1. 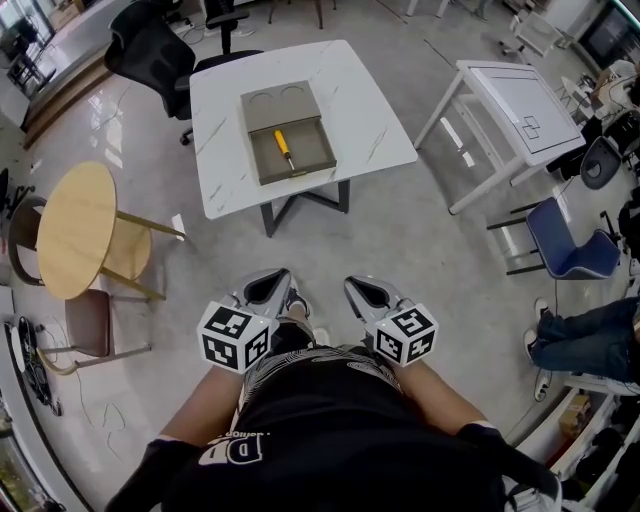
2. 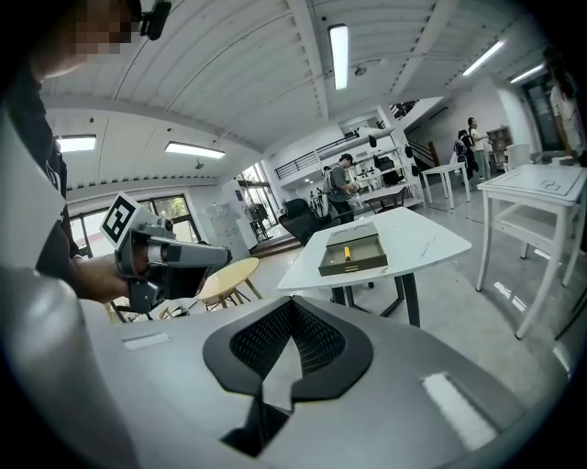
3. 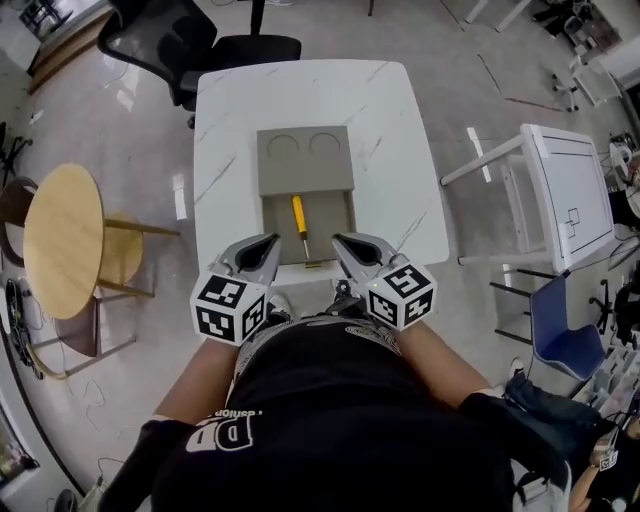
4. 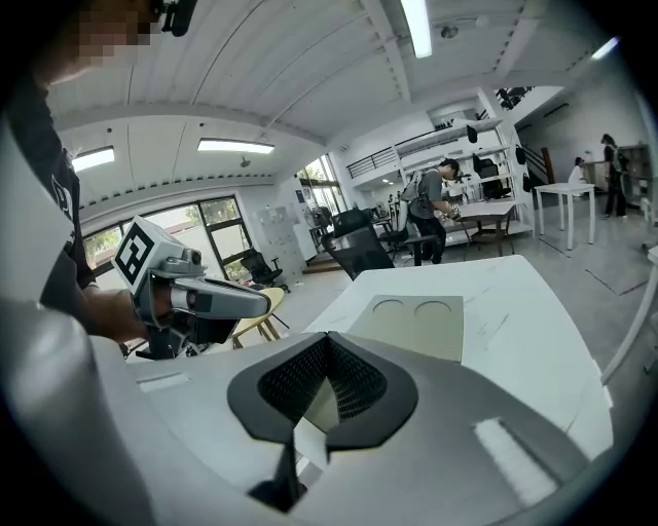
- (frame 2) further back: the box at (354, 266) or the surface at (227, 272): The surface at (227, 272).
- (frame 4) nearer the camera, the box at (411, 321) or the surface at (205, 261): The box at (411, 321).
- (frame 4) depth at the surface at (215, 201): 3.04 meters.
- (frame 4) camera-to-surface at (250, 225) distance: 3.45 meters.
